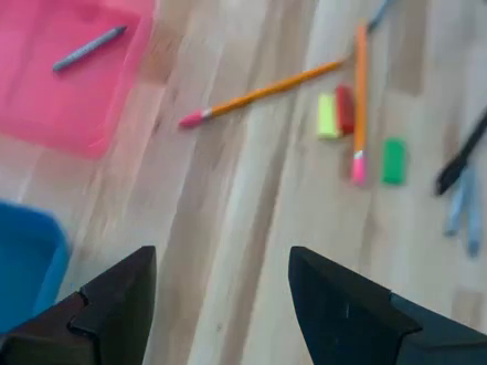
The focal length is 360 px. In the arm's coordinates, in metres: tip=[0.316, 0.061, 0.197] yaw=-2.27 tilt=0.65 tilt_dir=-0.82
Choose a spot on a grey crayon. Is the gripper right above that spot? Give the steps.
Grey crayon: at (85, 50)
Where the gripper would land: (187, 294)
Gap right in the picture ≈ -0.104 m
Gap up in the picture ≈ 0.233 m
Picture right, in the arm's axes = (cos(yaw), sin(yaw)) = (cos(-2.27), sin(-2.27)) = (-0.644, -0.765)
Picture up, in the arm's axes = (-sin(yaw), cos(yaw)) = (0.765, -0.644)
Move = gap right × picture right + gap up × picture up = -0.104 × (-0.644, -0.765) + 0.233 × (0.765, -0.644) = (0.245, -0.070) m
Target = tip + move = (0.316, 0.061) + (0.245, -0.070) = (0.561, -0.009) m
Distance to move = √(0.245² + (-0.070)²) = 0.255 m
Lined up (within 0.02 m)? 0.255 ≥ 0.02, so no
